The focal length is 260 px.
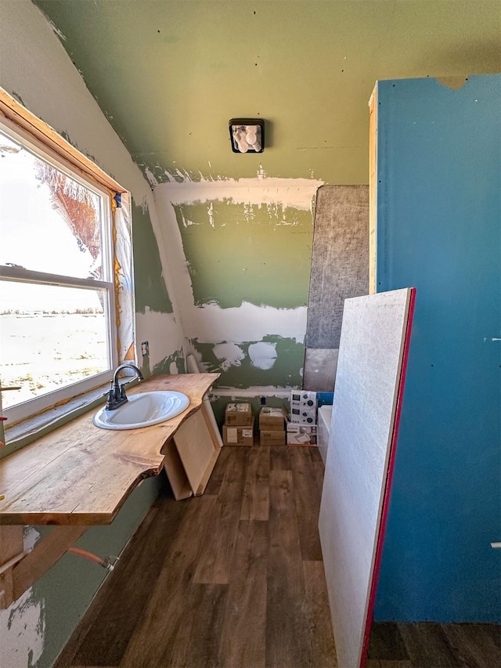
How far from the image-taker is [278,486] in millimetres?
2104

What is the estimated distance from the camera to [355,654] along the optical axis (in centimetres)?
90

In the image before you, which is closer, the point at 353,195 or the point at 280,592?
the point at 280,592

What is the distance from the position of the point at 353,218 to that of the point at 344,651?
2.39 metres

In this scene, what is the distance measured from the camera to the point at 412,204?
1.06 m

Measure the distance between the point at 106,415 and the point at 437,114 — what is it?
194 cm

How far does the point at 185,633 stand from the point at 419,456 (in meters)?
1.29

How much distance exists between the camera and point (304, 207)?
1.99 meters

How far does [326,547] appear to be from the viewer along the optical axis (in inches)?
54.5

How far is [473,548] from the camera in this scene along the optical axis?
44.8 inches

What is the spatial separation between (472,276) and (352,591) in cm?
131

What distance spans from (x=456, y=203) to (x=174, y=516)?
2.38 m

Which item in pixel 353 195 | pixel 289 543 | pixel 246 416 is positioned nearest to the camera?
pixel 289 543

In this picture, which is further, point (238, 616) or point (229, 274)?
point (229, 274)

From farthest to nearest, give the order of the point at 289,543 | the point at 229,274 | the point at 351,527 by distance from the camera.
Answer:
the point at 229,274
the point at 289,543
the point at 351,527

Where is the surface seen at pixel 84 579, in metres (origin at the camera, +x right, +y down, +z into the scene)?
(-0.78, 1.15, 1.21)

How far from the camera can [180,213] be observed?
2051mm

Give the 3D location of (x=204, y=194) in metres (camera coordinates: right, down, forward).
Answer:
(-0.35, -1.06, 1.97)

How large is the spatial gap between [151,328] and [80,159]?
1.10 m

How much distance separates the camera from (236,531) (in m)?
1.67

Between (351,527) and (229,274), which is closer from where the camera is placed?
(351,527)

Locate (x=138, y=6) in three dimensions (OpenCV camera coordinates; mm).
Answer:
(-419, -1221, 964)

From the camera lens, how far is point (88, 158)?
132 cm
